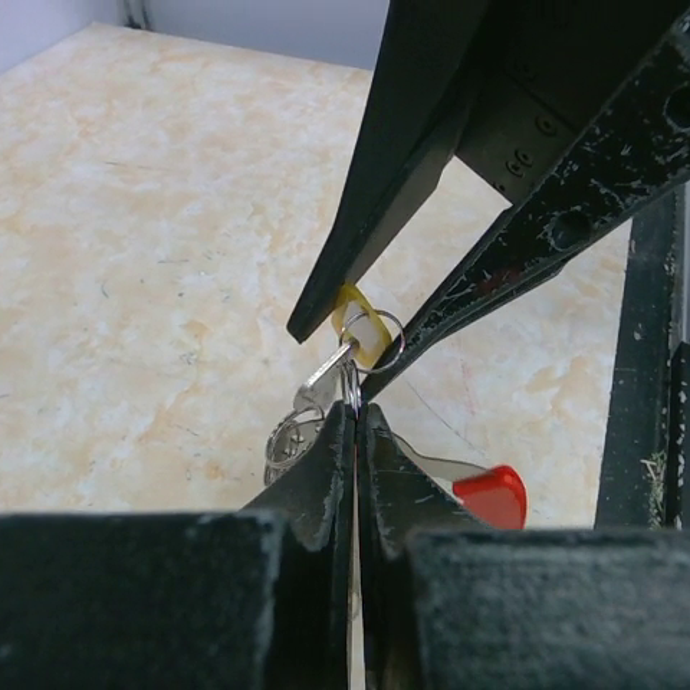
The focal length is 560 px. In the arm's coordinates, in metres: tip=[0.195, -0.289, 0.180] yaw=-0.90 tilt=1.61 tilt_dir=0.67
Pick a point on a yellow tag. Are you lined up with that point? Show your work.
Yellow tag: at (371, 334)
Spot straight below the gripper: (373, 616)
Gap right in the picture ≈ 0.004 m
Gap up in the picture ≈ 0.020 m
Picture right, in the arm's axes = (cos(yaw), sin(yaw)) = (cos(-0.90), sin(-0.90)) = (0.622, -0.783)
Picture up, in the arm's axes = (-sin(yaw), cos(yaw)) = (0.783, 0.622)
Move = gap right × picture right + gap up × picture up = 0.004 × (0.622, -0.783) + 0.020 × (0.783, 0.622) = (0.018, 0.009) m
New position = tip + move = (0.195, -0.289) + (0.018, 0.009) = (0.213, -0.280) m
Length of the move = √(0.018² + 0.009²) = 0.02012 m
Lined up (within 0.02 m)? 0.02012 ≥ 0.02, so no
